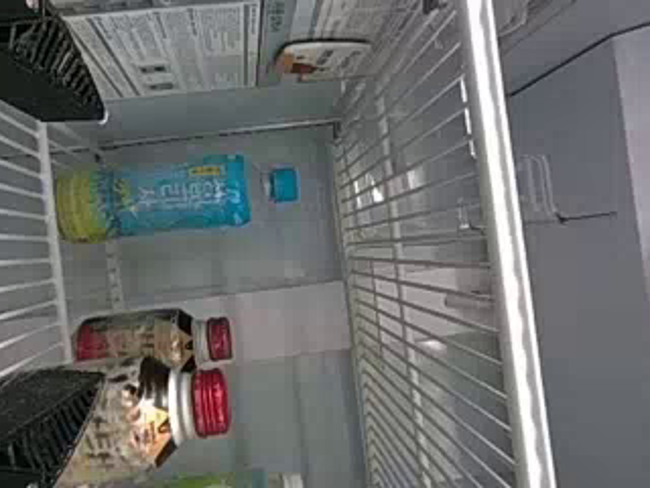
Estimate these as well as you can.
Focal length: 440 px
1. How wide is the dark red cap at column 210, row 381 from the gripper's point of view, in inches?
0.8 inches
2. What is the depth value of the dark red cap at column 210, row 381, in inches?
9.9 inches
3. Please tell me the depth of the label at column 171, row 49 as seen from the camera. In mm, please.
302 millimetres
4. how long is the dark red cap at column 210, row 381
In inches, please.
1.4 inches
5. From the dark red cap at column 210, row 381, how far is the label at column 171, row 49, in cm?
22.0 centimetres
